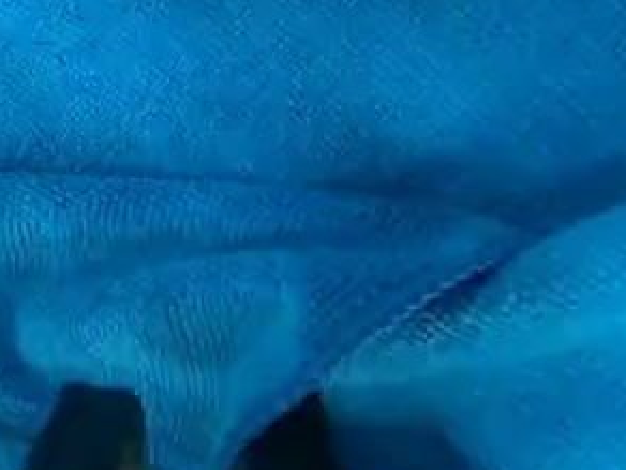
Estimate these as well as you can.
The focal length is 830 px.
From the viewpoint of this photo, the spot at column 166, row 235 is 17.6 centimeters away.
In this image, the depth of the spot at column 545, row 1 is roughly 14.9 centimeters.
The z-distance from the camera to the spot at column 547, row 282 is 14.9 centimeters.
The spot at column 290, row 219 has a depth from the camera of 17.1 centimeters.
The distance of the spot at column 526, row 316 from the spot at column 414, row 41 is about 5.4 centimeters.
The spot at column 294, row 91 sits 16.6 centimeters from the camera.
